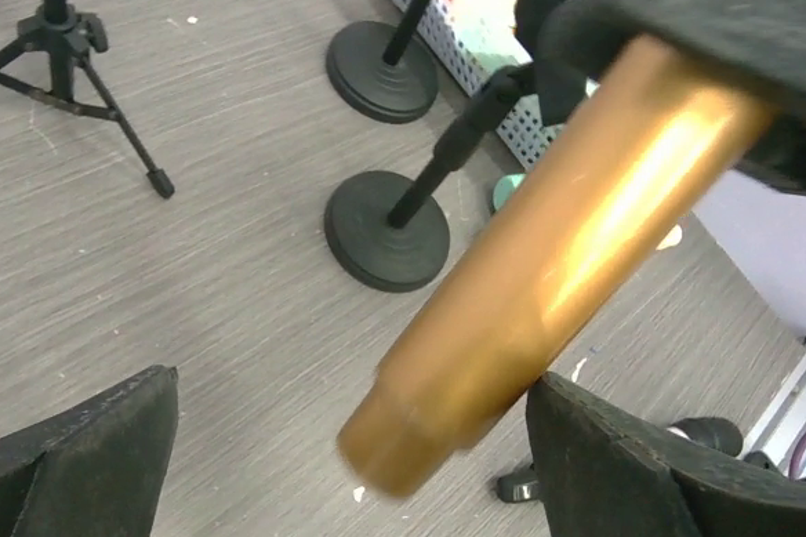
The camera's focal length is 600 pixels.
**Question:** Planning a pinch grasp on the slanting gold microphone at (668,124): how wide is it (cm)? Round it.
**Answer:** 3

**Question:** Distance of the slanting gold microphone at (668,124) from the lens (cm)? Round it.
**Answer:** 11

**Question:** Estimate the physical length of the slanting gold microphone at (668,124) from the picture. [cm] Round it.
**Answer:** 11

